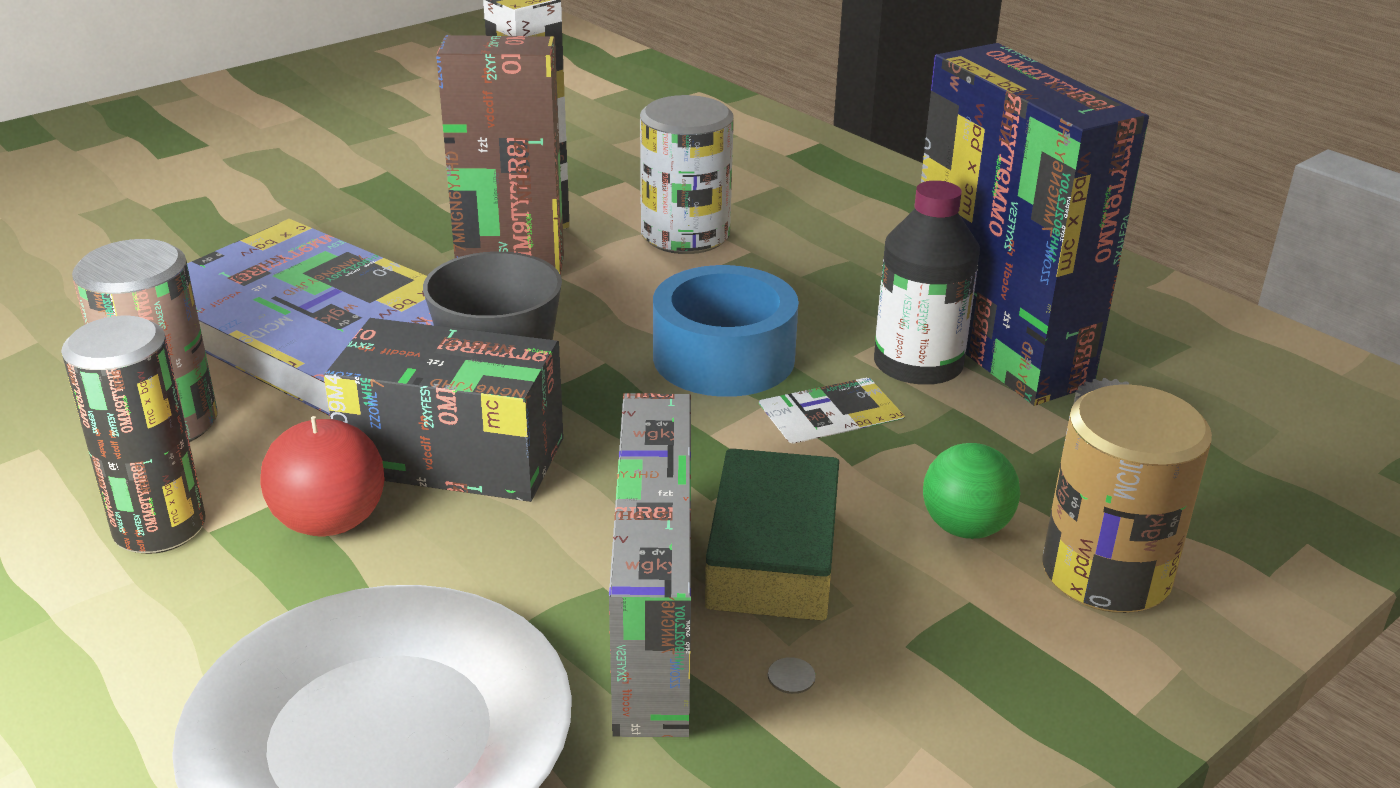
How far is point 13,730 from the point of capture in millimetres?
702

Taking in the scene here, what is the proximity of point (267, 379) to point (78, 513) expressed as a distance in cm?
16.6

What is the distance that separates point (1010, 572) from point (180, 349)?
52.4cm

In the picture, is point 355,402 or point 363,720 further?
point 355,402

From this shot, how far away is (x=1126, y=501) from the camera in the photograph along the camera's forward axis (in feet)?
2.434

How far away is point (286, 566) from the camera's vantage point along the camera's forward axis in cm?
80.9

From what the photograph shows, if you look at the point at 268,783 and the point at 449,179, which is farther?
the point at 449,179

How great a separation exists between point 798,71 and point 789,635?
10.290 ft

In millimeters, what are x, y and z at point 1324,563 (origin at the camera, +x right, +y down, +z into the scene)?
(368, 100, 827)

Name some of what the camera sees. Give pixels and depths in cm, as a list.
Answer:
- bottle (927,290): 94.2 cm
- box (1035,209): 90.7 cm

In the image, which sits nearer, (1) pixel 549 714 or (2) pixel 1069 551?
(1) pixel 549 714

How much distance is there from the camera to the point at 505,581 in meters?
0.802

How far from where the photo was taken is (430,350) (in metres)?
0.866

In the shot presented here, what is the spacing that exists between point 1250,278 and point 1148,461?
2.267 metres

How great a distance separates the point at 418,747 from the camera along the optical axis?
691mm

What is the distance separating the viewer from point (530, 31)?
1.065 m

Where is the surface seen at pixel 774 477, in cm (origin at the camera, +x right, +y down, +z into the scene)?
(4.4, 4.9, 82.4)

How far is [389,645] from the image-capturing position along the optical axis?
748 mm
